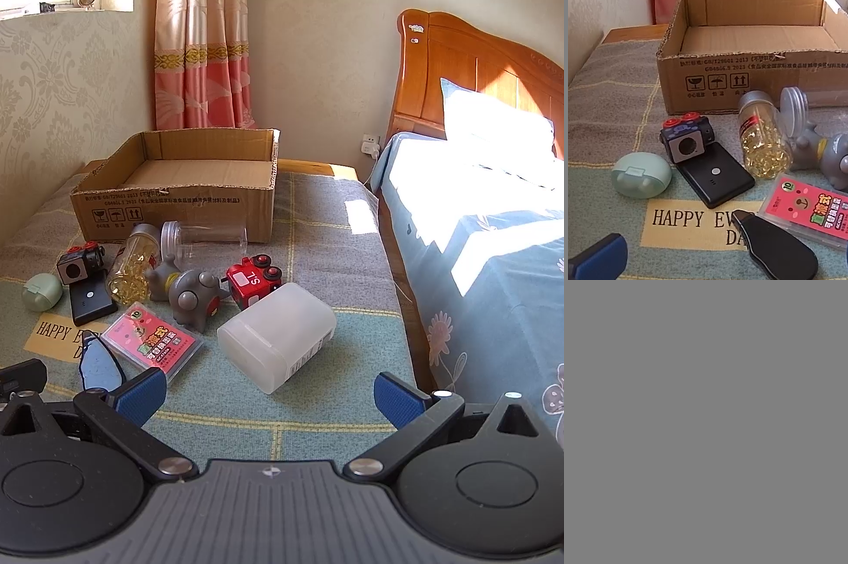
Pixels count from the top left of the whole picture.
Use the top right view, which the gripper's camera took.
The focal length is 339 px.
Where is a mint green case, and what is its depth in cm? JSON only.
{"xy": [641, 175], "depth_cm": 29.9}
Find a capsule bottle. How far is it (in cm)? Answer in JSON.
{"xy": [764, 138], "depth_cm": 30.5}
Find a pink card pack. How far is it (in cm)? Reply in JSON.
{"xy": [814, 211], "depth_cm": 28.3}
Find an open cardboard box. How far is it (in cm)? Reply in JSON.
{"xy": [769, 66], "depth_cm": 35.5}
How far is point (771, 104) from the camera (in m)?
0.344
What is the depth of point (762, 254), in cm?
25.1
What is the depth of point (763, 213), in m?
0.284
